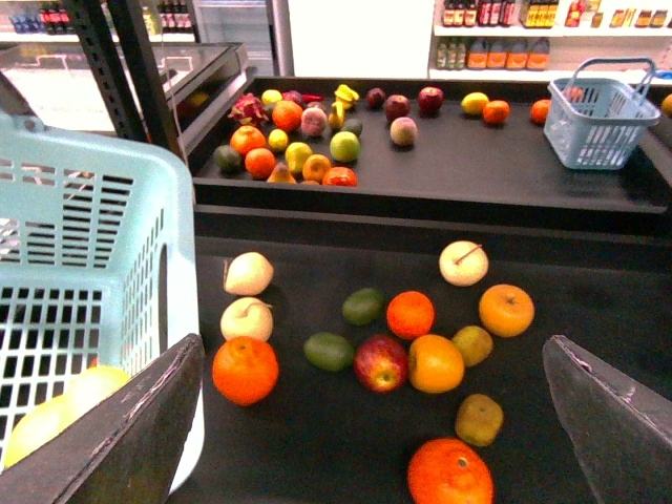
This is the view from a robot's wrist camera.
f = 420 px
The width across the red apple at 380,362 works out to 3 inches.
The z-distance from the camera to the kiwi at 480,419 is 22 inches.
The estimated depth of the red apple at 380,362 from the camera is 24 inches.
